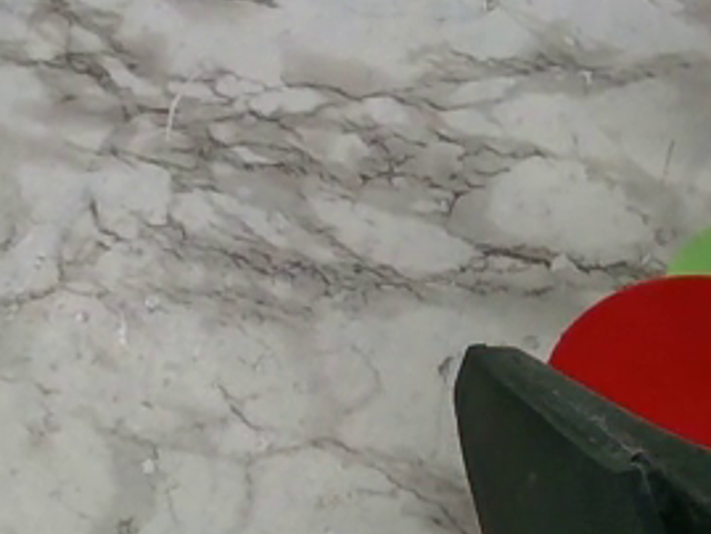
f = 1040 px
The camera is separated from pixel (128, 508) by 0.431 m.
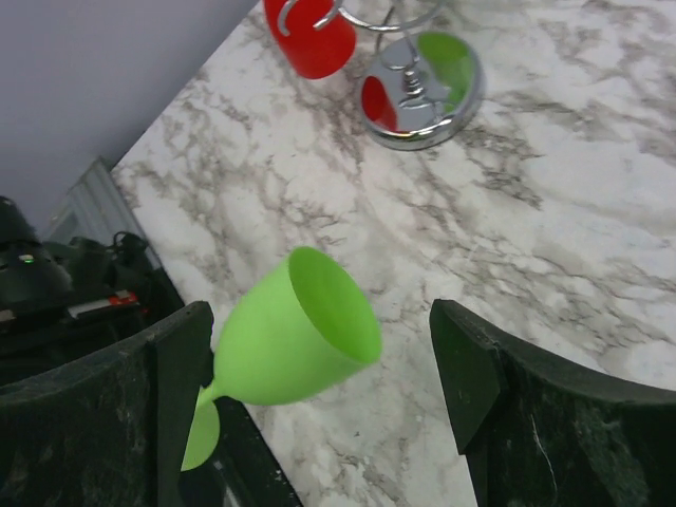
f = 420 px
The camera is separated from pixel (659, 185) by 0.363 m.
